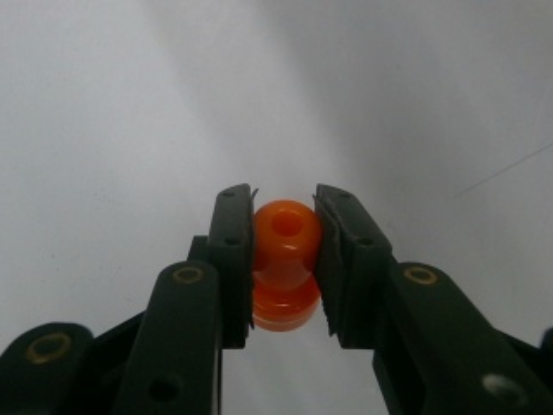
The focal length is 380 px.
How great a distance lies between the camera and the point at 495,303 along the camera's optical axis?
0.150 metres

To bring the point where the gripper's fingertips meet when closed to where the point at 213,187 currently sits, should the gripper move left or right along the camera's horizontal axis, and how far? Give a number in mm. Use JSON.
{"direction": "left", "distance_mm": 29}

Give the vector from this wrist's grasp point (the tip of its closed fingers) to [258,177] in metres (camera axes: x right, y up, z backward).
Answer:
(-0.010, 0.019, -0.045)

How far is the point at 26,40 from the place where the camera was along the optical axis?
166 mm

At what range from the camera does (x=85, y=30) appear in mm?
167

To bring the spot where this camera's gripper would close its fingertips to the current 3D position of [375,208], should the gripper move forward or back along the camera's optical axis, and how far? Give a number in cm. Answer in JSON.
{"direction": "forward", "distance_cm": 4.3}

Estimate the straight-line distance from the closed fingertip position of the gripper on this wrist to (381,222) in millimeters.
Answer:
58

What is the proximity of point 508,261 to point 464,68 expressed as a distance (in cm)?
8.1

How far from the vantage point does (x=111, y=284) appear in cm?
15.3

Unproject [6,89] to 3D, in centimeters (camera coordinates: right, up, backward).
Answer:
(-12.4, 5.4, -16.4)

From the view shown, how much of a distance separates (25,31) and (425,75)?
0.182 m

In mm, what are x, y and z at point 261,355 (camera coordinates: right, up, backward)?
(-6, -59, -149)

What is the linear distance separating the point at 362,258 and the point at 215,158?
9.8 centimetres

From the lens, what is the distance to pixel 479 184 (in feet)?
0.512

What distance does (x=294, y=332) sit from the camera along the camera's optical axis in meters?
0.150

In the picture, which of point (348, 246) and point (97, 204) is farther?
point (97, 204)

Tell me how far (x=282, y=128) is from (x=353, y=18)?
0.192ft

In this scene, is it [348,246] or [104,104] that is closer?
[348,246]

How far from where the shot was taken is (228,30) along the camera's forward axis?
0.545 feet

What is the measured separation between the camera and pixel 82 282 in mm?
153

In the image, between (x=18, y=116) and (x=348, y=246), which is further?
(x=18, y=116)

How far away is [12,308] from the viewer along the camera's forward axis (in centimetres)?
15.2

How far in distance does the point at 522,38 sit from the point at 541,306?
110 millimetres

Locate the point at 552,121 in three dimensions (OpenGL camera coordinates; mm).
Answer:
(112, 35, -159)

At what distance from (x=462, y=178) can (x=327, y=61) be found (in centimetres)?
7.4
